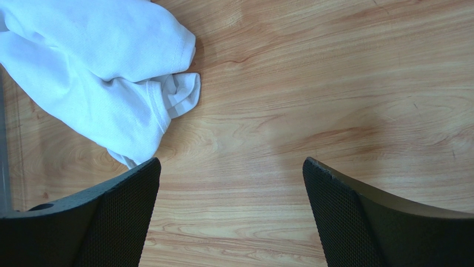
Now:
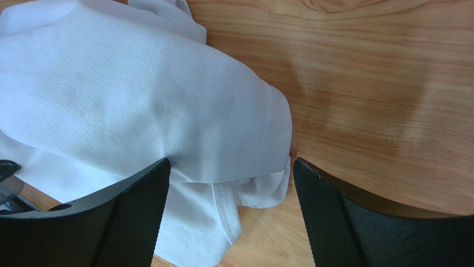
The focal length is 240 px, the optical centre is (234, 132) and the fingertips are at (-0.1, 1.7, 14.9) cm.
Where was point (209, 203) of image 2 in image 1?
[143, 92]
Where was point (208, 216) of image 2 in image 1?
[144, 105]
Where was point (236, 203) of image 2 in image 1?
[162, 95]
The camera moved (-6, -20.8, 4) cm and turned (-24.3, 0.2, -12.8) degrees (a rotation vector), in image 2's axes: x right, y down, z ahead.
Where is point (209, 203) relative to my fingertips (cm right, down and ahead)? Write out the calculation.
Same point in image 1: (143, 92)
Lens distortion: small
Corrected for the turn = (143, 92) rotated by (24.3, -0.2, 12.8) degrees = (149, -53)
Disparity in y = -53 - 203 = -256 px
Pixels from centre = -53 - 132 = -185 px
Depth = (focal length * move down - pixels from centre * move ahead) / disparity = (240 * (-20.8) - (-185) * 4) / (-256) = (-4992 - (-740)) / (-256) = -4252 / (-256) = 16.6 cm
Right of the camera = (x - centre x) * depth / focal length = (209 - 234) * 16.6 / 240 = -1.7 cm
Down from the camera = (y - centre y) * depth / focal length = (203 - 132) * 16.6 / 240 = 4.9 cm
From the fingertips = (right, down, depth) - fingertips = (-1.7, 4.9, 16.6) - (-0.1, 1.7, 14.9) = (-1.6, 3.2, 1.7) cm
If I closed now, would that point be between the fingertips? no
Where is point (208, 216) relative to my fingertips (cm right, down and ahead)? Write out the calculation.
Same point in image 1: (144, 105)
Lens distortion: small
Corrected for the turn = (144, 105) rotated by (24.3, -0.2, 12.8) degrees = (149, -35)
Disparity in y = -35 - 216 = -251 px
Pixels from centre = -35 - 132 = -167 px
Depth = (focal length * move down - pixels from centre * move ahead) / disparity = (240 * (-20.8) - (-167) * 4) / (-251) = (-4992 - (-668)) / (-251) = -4324 / (-251) = 17.2 cm
Right of the camera = (x - centre x) * depth / focal length = (208 - 234) * 17.2 / 240 = -1.9 cm
Down from the camera = (y - centre y) * depth / focal length = (216 - 132) * 17.2 / 240 = 6.0 cm
From the fingertips = (right, down, depth) - fingertips = (-1.9, 6.0, 17.2) - (-0.1, 1.7, 14.9) = (-1.8, 4.3, 2.3) cm
If I closed now, would that point be between the fingertips? no
